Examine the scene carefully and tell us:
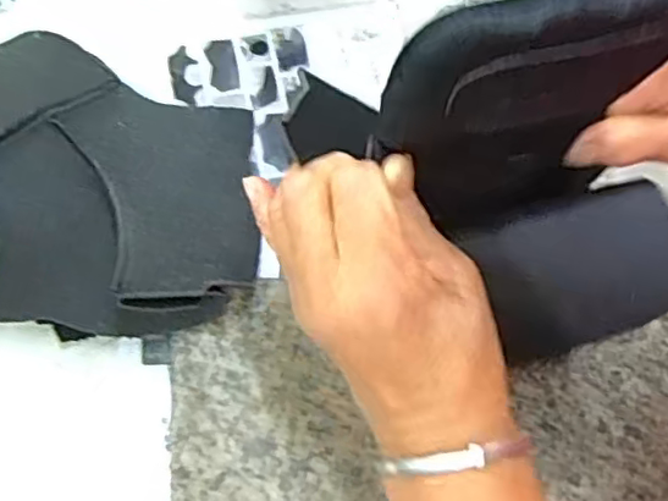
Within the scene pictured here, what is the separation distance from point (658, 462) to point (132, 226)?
30.2cm

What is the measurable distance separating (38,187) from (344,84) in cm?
19.8

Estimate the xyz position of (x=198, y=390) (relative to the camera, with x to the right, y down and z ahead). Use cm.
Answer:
(-7.0, 7.2, 36.6)

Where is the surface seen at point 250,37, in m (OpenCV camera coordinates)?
(-0.055, -0.140, 0.469)

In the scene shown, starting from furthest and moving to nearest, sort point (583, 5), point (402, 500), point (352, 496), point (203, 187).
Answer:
point (203, 187) → point (352, 496) → point (402, 500) → point (583, 5)

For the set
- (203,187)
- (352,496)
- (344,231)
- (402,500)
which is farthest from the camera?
(203,187)

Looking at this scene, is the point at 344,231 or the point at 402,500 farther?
the point at 402,500

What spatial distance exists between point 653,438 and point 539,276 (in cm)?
15.5

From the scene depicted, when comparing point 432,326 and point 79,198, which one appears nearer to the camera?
point 432,326

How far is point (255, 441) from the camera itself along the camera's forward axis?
1.186ft

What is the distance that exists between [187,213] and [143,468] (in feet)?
0.46

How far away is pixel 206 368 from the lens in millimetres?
370

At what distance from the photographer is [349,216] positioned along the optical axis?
237 millimetres

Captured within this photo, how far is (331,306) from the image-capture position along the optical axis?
0.24 metres

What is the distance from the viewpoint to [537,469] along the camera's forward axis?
1.223ft

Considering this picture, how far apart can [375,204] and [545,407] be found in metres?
0.20

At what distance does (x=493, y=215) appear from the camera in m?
0.29

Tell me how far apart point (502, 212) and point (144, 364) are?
217mm

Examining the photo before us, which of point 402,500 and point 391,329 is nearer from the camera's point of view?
point 391,329

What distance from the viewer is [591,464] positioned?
1.241 feet

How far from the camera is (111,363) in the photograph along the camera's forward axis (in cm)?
39.5

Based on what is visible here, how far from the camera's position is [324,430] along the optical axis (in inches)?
14.49

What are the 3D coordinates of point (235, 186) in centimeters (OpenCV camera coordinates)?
(-5.6, -3.7, 40.7)
